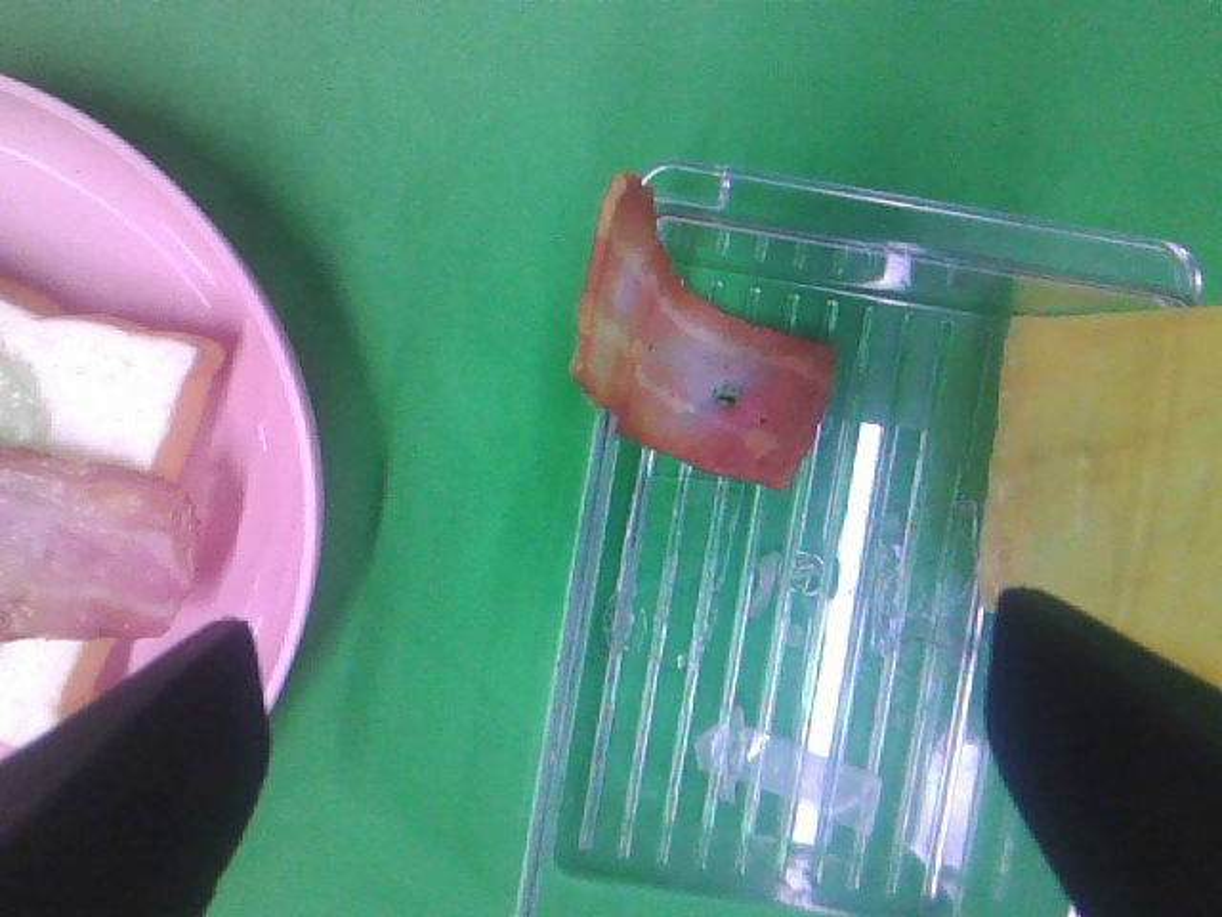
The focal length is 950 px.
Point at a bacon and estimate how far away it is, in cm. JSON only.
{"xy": [96, 535], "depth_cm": 23.0}
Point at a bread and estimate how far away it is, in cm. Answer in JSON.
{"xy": [125, 386], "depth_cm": 23.3}
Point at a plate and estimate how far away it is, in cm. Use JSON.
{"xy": [100, 230], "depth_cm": 24.5}
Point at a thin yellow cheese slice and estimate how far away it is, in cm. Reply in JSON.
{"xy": [1104, 472], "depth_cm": 23.2}
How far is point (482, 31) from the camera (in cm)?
25.7
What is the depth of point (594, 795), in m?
0.268
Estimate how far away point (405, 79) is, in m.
0.256
